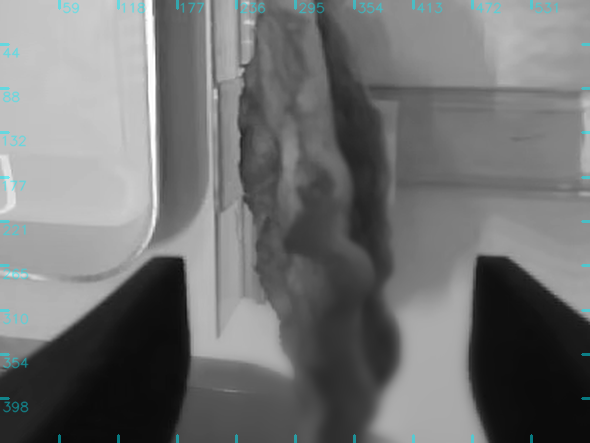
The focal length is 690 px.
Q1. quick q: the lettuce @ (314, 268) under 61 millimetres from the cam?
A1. no

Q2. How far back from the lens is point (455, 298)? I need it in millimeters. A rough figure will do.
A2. 239 millimetres

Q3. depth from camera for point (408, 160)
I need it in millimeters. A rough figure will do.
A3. 226 millimetres

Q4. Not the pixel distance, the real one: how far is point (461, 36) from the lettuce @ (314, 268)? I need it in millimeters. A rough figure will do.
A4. 129 millimetres

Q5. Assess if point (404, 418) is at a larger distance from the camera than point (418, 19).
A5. yes

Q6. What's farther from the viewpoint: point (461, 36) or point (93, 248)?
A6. point (93, 248)

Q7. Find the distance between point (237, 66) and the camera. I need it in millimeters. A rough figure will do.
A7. 229 millimetres

